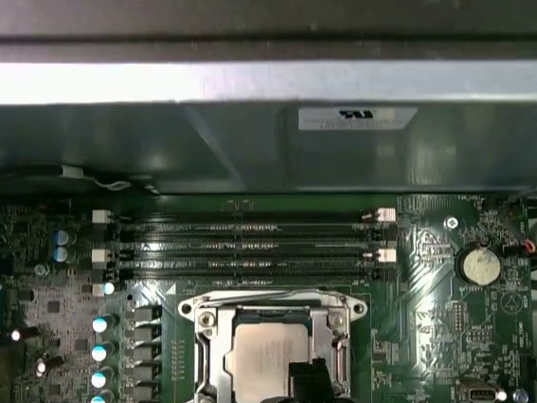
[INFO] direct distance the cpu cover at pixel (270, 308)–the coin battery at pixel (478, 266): 114 mm.
